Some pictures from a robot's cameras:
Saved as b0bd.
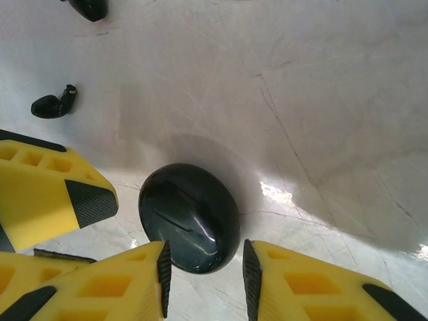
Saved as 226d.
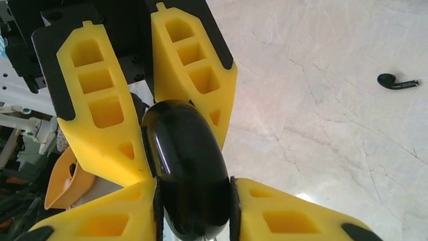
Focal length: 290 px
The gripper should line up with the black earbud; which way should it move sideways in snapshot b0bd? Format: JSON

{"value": "left"}

